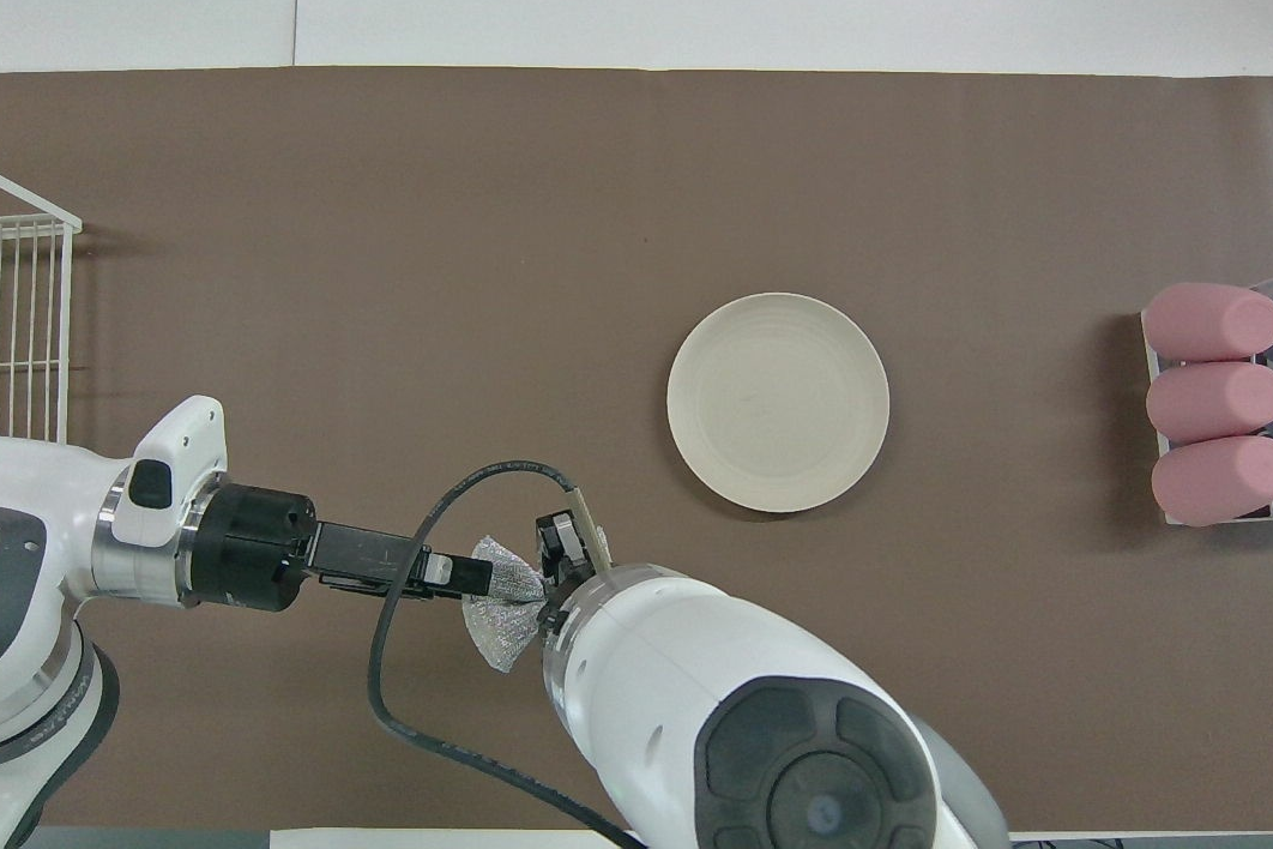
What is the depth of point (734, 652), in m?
0.24
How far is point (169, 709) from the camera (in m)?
0.81
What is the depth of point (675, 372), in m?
0.85
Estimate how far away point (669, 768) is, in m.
0.22
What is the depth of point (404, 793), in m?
0.81
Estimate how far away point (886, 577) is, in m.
0.84
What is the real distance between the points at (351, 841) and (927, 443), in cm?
70.4
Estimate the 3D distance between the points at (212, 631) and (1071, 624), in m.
0.87
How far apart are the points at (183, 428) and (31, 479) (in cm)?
9.5
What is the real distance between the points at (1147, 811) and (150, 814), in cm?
98.6
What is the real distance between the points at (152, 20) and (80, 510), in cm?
69.9
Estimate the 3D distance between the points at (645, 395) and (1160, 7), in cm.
72.2
